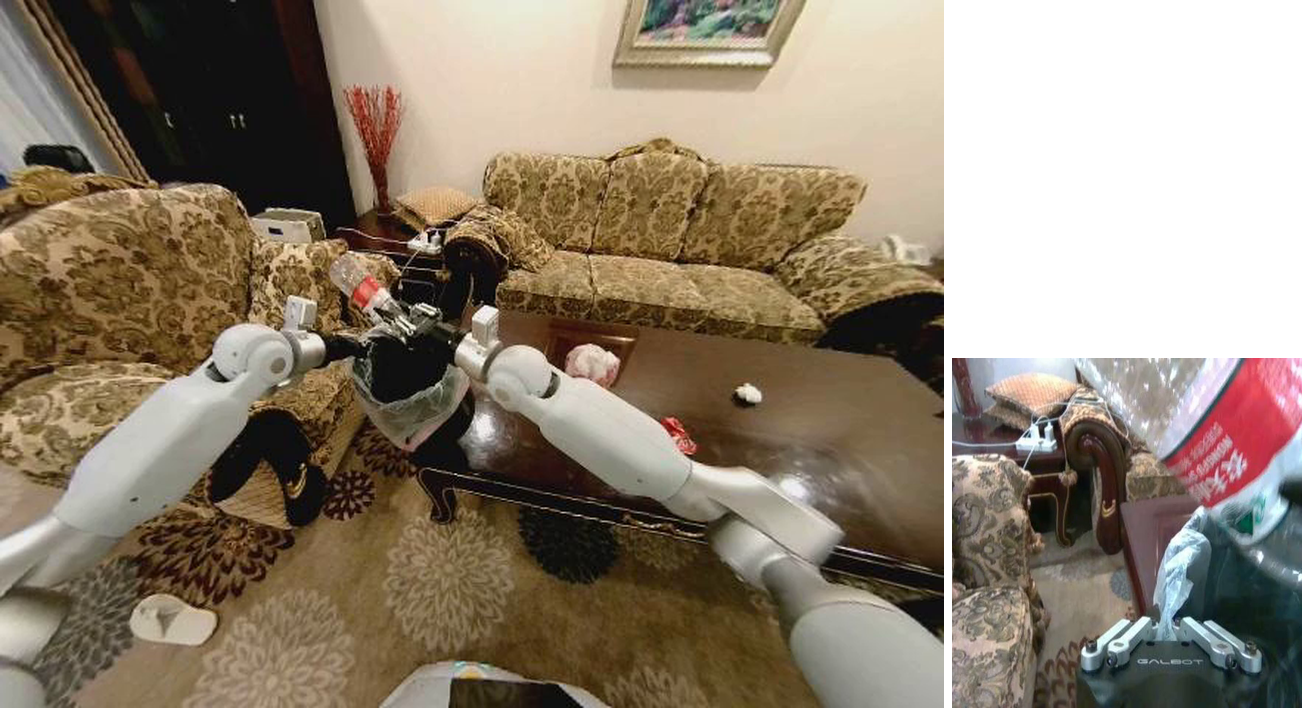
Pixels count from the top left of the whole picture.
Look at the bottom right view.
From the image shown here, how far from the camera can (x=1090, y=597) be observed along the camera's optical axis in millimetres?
1326

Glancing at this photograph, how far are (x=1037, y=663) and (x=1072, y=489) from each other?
714 mm

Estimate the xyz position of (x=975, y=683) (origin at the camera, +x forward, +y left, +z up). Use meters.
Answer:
(0.574, 0.344, -0.259)

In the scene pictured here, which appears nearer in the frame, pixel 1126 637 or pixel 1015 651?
pixel 1126 637

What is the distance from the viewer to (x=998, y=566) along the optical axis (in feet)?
2.67

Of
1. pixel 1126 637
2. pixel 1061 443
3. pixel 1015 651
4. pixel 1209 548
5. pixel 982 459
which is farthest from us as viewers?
pixel 1061 443

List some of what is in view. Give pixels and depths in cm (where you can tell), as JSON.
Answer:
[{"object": "bottle", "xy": [1234, 424]}, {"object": "power strip", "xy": [1038, 435], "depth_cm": 135.9}]

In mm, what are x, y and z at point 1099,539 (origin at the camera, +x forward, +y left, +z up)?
(1513, 168, -28)

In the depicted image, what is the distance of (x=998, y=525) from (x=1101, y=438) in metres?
0.65

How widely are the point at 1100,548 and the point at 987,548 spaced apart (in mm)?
843

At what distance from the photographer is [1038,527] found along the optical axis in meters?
1.59

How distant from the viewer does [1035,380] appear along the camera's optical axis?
1.59 metres

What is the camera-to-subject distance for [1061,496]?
4.692 ft

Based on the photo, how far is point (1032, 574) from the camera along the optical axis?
4.778 ft

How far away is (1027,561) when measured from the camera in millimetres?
887

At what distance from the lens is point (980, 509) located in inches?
30.72

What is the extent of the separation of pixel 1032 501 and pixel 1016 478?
0.63 m

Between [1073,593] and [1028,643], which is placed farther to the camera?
[1073,593]
